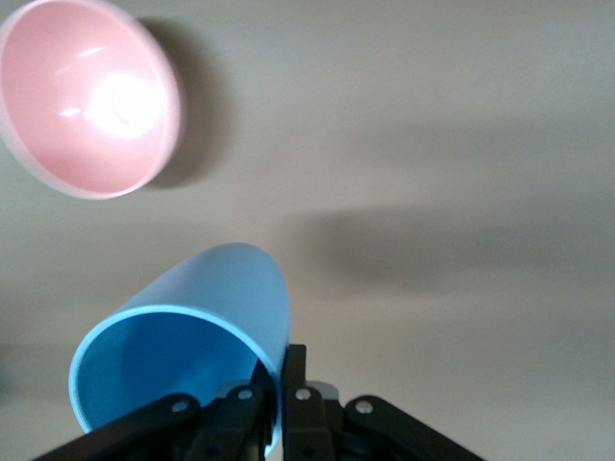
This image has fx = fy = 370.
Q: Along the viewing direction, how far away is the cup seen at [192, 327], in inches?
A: 7.6in.
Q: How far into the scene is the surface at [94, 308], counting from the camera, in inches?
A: 15.0in.
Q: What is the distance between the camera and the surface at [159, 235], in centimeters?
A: 34.6cm.
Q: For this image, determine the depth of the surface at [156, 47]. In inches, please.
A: 10.1in.
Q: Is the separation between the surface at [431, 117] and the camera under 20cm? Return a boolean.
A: False
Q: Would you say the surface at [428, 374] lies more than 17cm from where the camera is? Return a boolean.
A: True
